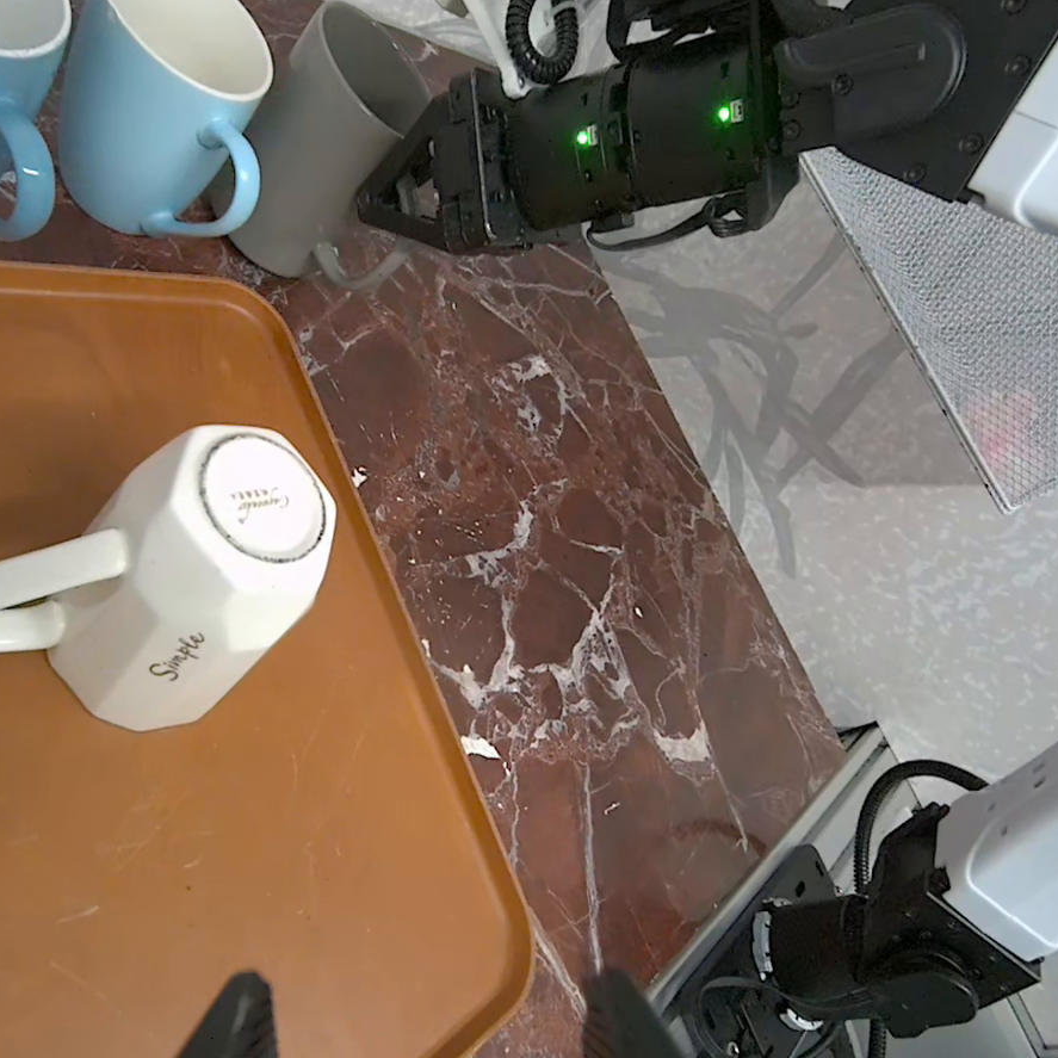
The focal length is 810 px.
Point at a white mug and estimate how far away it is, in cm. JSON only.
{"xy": [181, 577], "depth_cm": 25.5}
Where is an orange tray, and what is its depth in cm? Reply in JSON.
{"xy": [32, 899], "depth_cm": 28.1}
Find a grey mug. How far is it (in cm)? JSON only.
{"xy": [330, 142], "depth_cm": 41.0}
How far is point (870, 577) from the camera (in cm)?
73.6
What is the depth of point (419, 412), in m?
0.526
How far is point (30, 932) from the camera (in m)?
0.278
